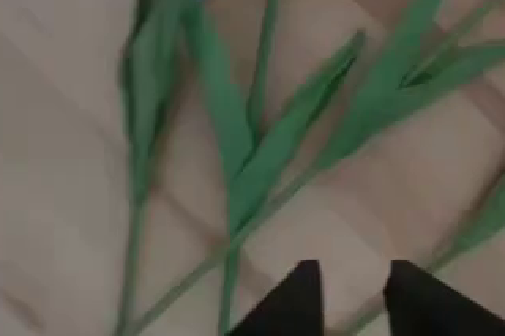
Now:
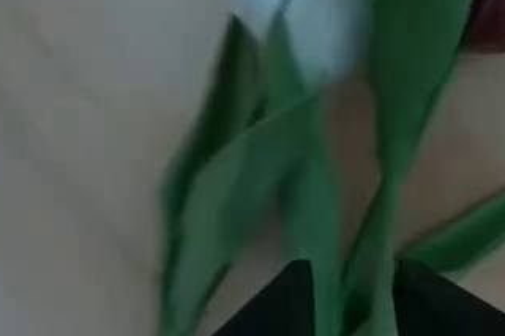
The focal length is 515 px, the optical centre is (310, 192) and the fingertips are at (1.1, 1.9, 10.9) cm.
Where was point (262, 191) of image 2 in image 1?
[176, 43]
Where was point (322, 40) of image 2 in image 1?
out of view
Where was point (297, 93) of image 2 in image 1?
[191, 2]
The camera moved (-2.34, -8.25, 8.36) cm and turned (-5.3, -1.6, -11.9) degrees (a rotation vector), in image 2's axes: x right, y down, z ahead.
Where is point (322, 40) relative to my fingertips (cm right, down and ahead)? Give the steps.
Same point in image 1: out of view, so can't triangulate
Depth by eye ≈ 10.5 cm
Right of the camera = (x - centre x) * depth / focal length = (322 - 310) * 10.5 / 515 = 0.2 cm
Down from the camera = (y - centre y) * depth / focal length = (40 - 192) * 10.5 / 515 = -3.1 cm
From the fingertips = (right, down, depth) - fingertips = (0.2, -3.1, 10.5) - (1.1, 1.9, 10.9) = (-0.9, -5.0, -0.4) cm
Between the fingers? no
